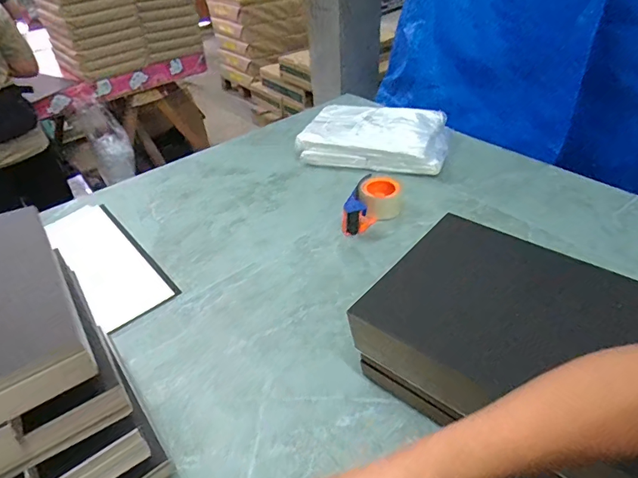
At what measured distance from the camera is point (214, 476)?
519 mm

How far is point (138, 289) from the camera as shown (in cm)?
79.1

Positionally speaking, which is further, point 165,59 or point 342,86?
point 342,86

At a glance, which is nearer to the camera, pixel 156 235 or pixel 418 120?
pixel 156 235

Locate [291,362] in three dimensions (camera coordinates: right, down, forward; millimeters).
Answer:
(-41, 181, 644)

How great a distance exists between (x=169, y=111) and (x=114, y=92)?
0.346m

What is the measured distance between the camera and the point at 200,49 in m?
2.071

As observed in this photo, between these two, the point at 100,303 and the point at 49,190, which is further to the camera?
the point at 49,190

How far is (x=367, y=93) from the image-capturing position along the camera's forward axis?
2514mm

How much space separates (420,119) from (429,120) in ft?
0.074

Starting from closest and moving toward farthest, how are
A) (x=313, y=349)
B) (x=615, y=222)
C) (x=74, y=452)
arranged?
(x=74, y=452) < (x=313, y=349) < (x=615, y=222)

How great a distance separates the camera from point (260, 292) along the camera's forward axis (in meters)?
0.769

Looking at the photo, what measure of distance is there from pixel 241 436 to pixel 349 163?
67.6 cm

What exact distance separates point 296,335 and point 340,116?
2.208 ft

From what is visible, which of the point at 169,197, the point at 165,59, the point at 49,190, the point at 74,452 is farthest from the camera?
the point at 165,59

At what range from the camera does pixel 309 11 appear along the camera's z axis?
260.2 cm

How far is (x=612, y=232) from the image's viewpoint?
2.770 ft

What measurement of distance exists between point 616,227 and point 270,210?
0.709m

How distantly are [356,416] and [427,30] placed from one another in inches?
57.64

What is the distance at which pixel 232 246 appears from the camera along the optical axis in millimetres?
867

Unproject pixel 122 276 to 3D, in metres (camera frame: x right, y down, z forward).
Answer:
(-0.370, 0.070, 0.827)

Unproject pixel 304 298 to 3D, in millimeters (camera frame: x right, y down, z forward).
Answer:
(-25, 102, 751)

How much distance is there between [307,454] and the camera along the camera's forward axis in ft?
1.770
